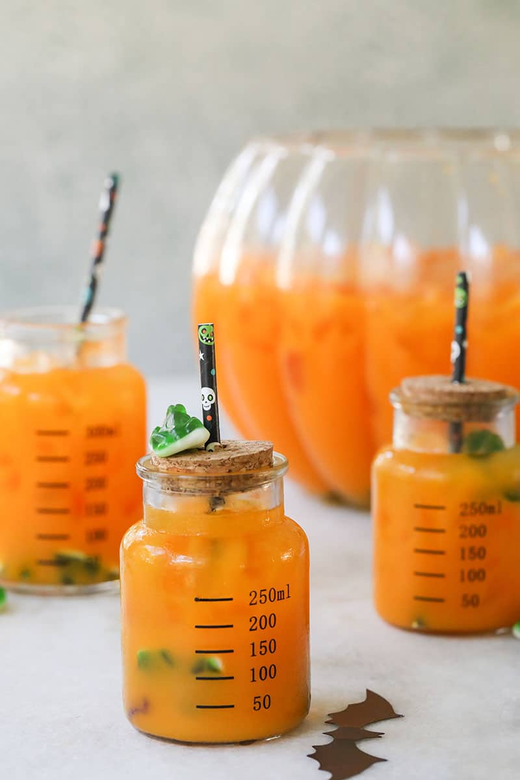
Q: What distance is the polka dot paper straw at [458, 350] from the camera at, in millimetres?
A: about 888 millimetres
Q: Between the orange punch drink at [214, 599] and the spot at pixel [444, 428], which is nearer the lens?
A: the orange punch drink at [214, 599]
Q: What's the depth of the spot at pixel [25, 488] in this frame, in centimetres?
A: about 94.0 centimetres
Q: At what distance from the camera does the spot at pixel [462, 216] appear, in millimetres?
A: about 1054 millimetres
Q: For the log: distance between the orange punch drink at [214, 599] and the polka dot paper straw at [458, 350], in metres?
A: about 0.213 metres
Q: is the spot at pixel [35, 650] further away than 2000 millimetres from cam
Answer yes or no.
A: no
